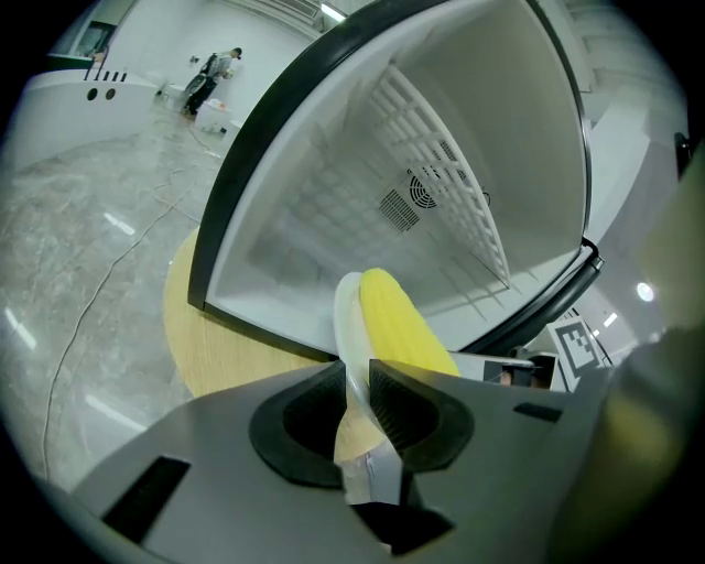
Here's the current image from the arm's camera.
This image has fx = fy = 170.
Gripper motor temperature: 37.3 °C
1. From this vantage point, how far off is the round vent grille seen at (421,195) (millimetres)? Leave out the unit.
286
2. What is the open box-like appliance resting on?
A round wooden surface
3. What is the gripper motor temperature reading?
37.3 °C
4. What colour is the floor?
Grey
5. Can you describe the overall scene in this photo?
A gripper holds a white item and a yellow item in front of an open, box-like appliance with a pale interior and a slotted divider. The appliance rests on a round wooden surface. Behind it is a bright room with a shiny grey floor, a cable and a person in the background.
